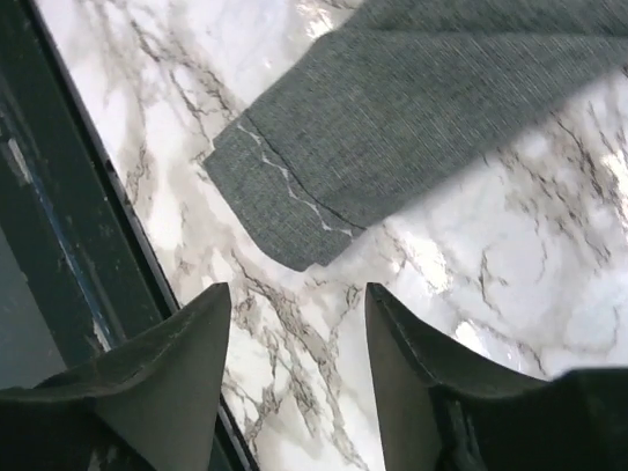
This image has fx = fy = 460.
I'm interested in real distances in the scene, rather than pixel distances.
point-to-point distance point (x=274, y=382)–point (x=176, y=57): 8.1 inches
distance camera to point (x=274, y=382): 11.4 inches
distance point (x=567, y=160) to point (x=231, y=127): 6.1 inches
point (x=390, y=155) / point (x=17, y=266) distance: 13.1 inches
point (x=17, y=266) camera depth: 14.7 inches
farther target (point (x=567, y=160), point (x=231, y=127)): point (x=231, y=127)
